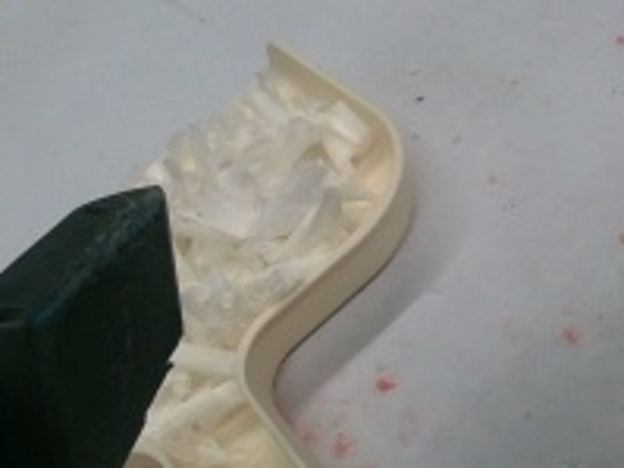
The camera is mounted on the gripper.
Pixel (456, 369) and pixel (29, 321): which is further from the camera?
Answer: Pixel (456, 369)
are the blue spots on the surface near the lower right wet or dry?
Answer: The spots there are reddish, not blue, and I can't tell if they're wet.
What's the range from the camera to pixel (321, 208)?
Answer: 17.3 cm
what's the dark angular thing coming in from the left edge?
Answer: Probably a gripper finger
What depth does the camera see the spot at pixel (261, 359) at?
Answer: 16.9 cm
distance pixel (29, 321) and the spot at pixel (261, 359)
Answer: 9.8 cm
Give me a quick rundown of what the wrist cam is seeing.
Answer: A cream container with a wavy rim holds a pile of pale, crumpled shreds. It sits on a light grey surface with scattered reddish marks and a few dark specks. A dark, blocky part, likely a gripper finger, covers the lower left.
